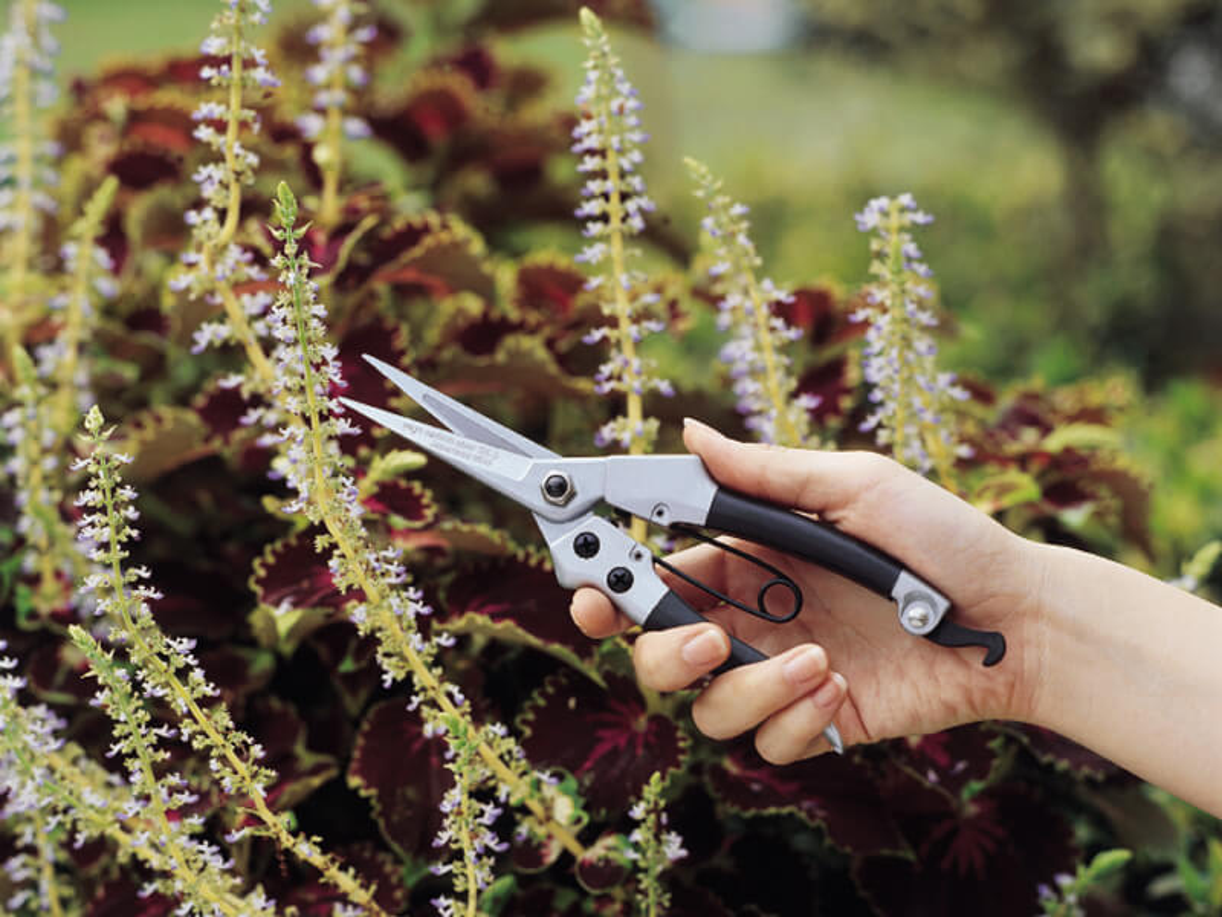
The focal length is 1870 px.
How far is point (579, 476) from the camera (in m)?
0.527
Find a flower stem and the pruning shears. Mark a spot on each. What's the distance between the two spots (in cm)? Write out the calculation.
Flower stem: at (379, 592), depth ~ 48.5 cm
Pruning shears: at (665, 506), depth ~ 52.4 cm
Difference in the image plane ~ 7.8 cm
Depth difference = 52.4 - 48.5 = 3.9 cm
Total distance = sqrt(difference in the image plane**2 + depth difference**2) = sqrt(7.8**2 + 3.9**2) = 8.7 cm
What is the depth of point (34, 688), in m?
0.589
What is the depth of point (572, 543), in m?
0.527
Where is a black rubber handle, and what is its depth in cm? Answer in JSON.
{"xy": [804, 540], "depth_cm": 51.4}
